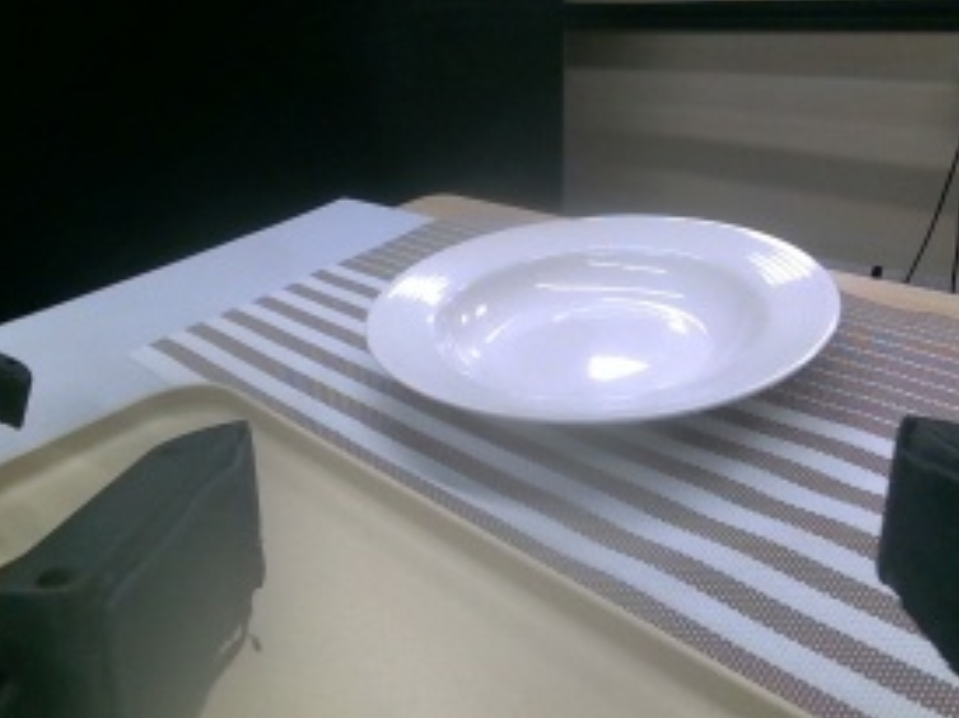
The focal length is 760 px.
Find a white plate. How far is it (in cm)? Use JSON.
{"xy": [600, 316], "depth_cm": 39.2}
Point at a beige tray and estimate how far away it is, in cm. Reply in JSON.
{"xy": [456, 698], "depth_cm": 21.0}
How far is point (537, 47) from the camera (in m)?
1.236
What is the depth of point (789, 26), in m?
1.003
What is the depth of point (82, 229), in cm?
75.2
